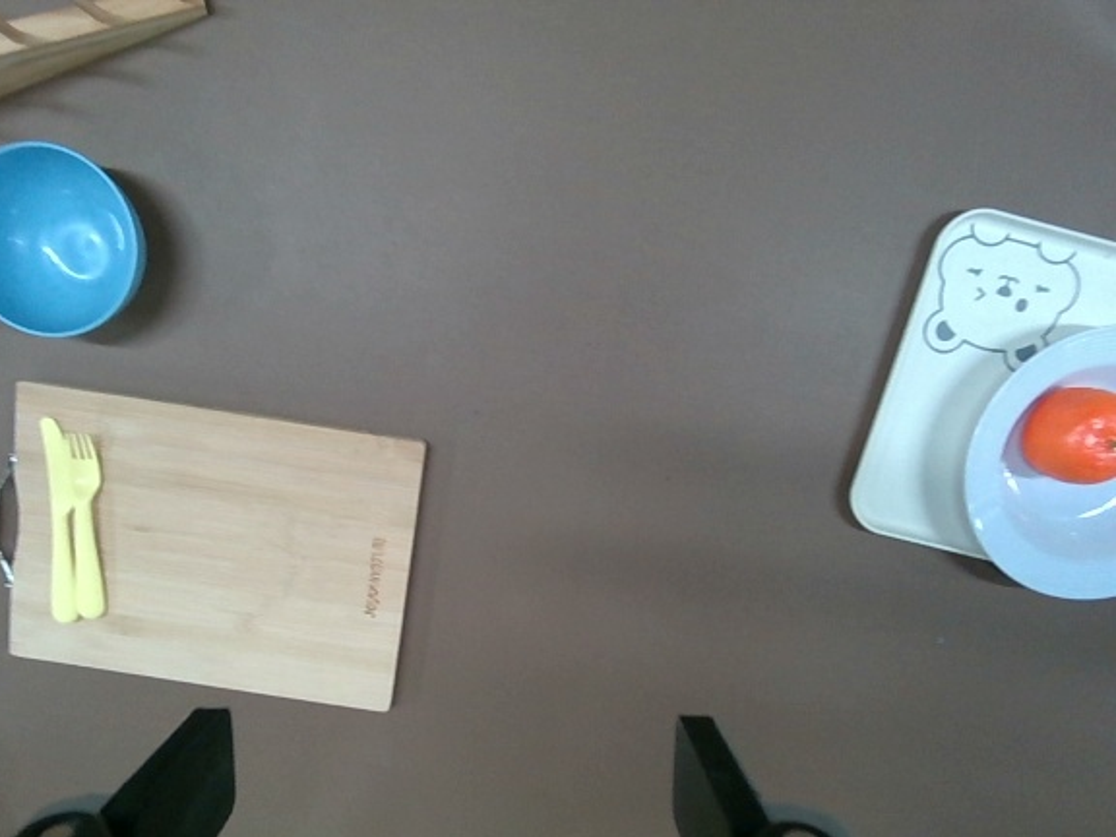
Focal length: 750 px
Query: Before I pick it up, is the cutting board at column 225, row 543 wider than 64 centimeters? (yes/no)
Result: No.
